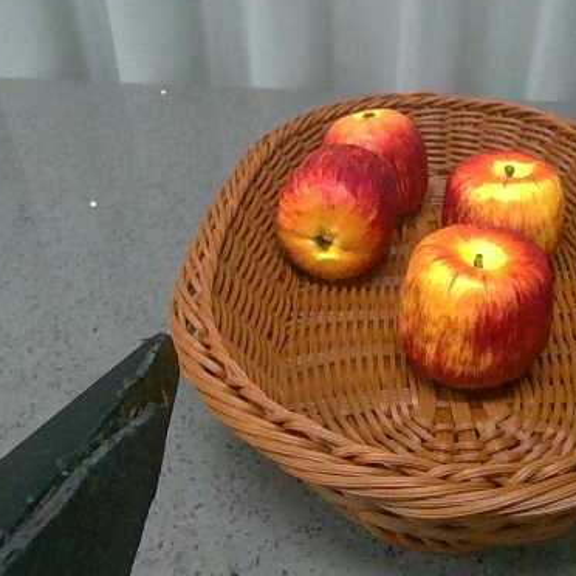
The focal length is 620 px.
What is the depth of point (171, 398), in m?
0.10
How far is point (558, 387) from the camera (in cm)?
28.3
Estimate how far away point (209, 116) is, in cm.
60.8
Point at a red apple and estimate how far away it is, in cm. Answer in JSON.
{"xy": [383, 130], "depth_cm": 37.7}
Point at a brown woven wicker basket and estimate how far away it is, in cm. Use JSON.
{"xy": [294, 358], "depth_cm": 29.6}
